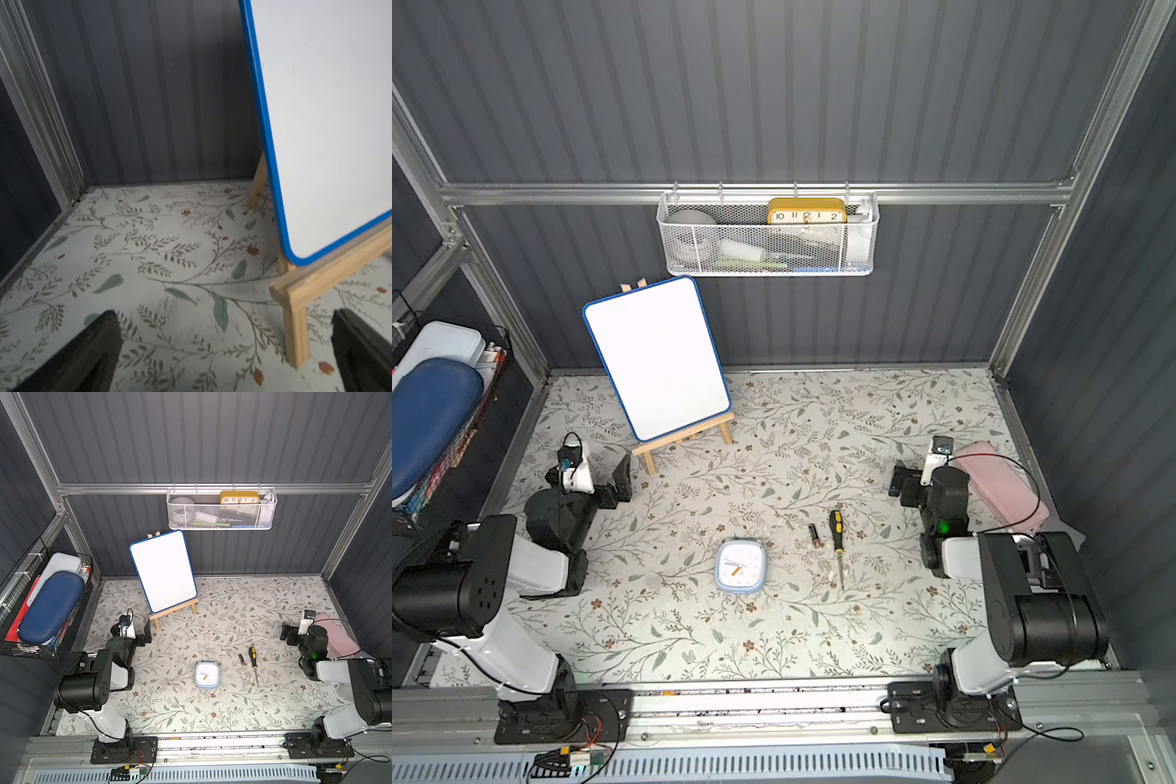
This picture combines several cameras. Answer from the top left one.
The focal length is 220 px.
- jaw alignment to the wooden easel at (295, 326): right: 5.6 cm and down: 7.4 cm
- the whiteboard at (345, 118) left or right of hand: right
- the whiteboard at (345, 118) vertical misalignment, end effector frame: up: 6.0 cm
